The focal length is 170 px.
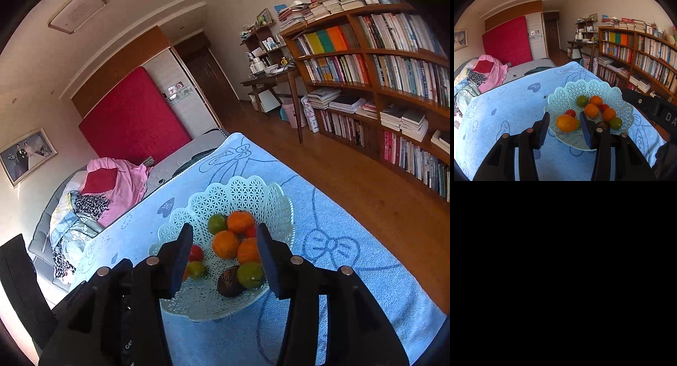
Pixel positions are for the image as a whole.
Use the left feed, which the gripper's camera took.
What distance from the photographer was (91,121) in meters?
2.529

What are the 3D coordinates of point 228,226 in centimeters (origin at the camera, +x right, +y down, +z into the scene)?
(0.8, 5.9, 24.0)

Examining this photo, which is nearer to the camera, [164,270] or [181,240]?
[164,270]

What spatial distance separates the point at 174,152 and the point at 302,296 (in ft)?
7.720

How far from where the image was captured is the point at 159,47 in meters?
2.344

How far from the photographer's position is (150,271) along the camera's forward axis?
6.9 cm

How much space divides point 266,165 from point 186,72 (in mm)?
3340

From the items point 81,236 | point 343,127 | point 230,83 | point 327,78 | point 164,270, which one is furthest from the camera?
point 230,83

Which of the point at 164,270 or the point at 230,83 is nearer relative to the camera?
the point at 164,270

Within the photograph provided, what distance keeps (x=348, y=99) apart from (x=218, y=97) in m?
4.510

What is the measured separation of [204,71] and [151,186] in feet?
14.698

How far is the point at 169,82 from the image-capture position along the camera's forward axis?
276.9 centimetres

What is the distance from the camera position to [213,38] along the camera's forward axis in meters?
3.242

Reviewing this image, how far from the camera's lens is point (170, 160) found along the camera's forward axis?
2.097 m

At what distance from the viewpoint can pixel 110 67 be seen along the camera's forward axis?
7.507ft

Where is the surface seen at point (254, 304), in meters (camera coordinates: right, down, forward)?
(0.035, 0.135, 0.158)

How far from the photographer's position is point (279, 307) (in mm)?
144
